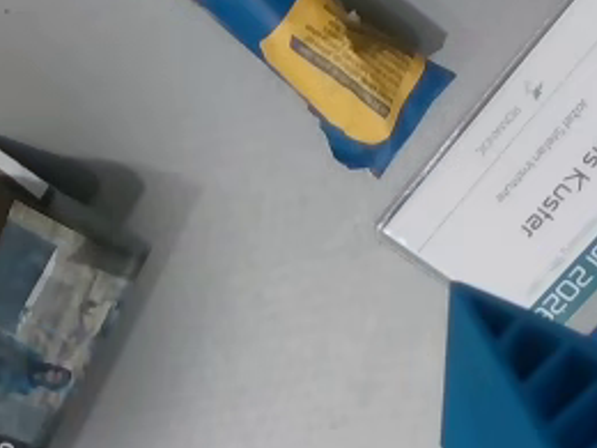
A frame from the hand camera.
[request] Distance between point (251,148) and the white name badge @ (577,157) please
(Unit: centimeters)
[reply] About 10.4 cm.
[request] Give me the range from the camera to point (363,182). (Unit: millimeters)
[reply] About 454 mm.
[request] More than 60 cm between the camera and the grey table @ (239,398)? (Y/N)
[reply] N.
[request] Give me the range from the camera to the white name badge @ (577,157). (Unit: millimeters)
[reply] About 455 mm.
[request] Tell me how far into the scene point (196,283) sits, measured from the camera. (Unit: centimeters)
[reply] About 46.2 cm.
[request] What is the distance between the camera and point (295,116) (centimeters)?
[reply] About 44.3 cm.
